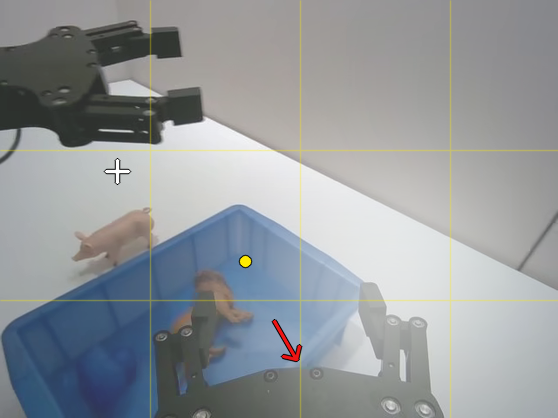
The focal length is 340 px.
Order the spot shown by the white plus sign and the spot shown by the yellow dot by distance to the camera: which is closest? spot shown by the yellow dot
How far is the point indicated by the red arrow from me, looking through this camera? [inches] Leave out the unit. 9.8
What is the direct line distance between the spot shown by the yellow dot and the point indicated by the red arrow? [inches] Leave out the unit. 7.1
